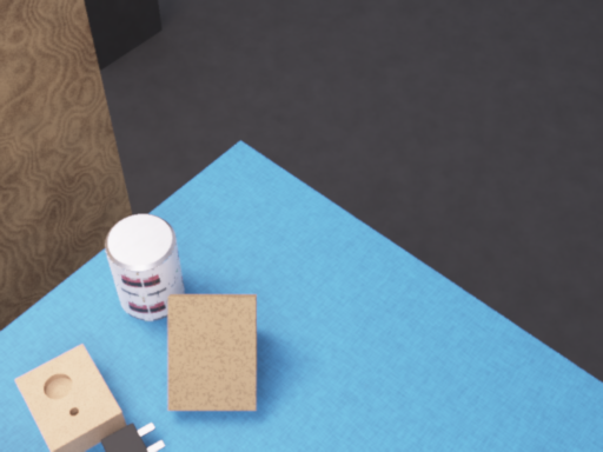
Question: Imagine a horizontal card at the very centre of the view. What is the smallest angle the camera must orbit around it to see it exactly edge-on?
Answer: around 53°

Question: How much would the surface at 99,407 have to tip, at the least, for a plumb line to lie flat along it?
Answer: around 90°

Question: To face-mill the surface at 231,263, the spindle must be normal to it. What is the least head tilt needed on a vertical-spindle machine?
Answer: around 0°

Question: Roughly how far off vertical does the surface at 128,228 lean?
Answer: around 90°

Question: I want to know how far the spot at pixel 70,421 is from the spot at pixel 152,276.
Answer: around 7 inches

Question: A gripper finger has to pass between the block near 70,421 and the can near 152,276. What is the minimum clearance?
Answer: around 3 inches

